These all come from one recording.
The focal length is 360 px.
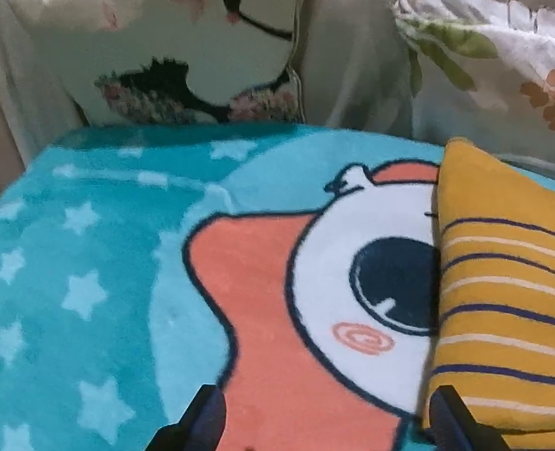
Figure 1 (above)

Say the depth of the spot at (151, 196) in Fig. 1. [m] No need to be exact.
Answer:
0.39 m
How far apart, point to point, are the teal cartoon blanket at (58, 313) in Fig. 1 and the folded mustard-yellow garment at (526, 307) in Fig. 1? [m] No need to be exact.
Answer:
0.40 m
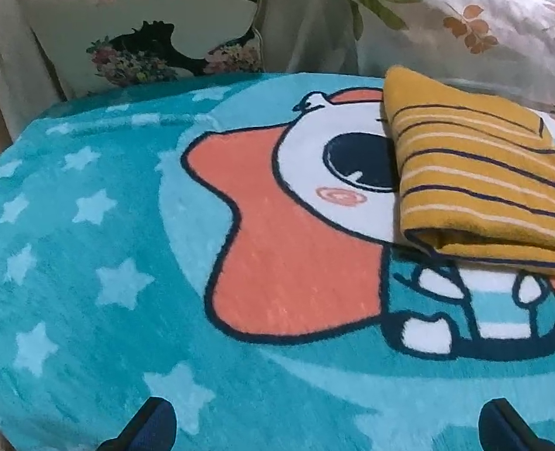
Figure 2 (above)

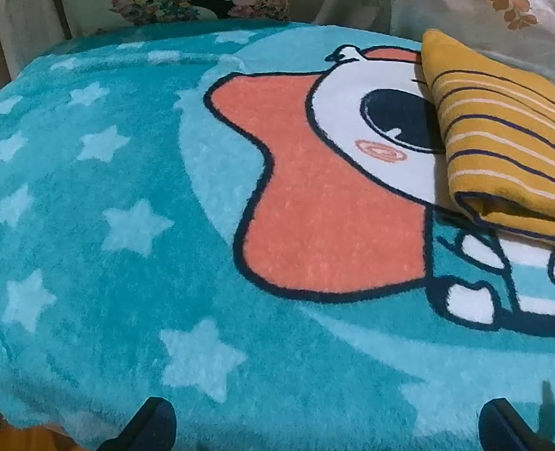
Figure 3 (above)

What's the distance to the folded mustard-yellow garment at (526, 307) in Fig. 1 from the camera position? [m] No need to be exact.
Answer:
0.19 m
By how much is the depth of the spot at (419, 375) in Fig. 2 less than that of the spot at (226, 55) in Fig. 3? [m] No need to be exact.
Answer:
0.17 m
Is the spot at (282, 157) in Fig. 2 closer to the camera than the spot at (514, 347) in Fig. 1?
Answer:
No
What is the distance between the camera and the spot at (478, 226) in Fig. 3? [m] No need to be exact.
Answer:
0.26 m
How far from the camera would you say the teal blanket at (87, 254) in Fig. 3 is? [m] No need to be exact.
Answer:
0.25 m
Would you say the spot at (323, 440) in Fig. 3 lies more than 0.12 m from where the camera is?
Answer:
Yes
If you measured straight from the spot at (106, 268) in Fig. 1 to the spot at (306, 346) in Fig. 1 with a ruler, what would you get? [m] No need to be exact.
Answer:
0.21 m
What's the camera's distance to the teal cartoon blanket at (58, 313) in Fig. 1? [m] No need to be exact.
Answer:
0.30 m
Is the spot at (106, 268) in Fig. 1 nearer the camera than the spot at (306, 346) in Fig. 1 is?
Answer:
No
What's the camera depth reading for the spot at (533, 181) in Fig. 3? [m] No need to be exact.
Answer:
0.23 m
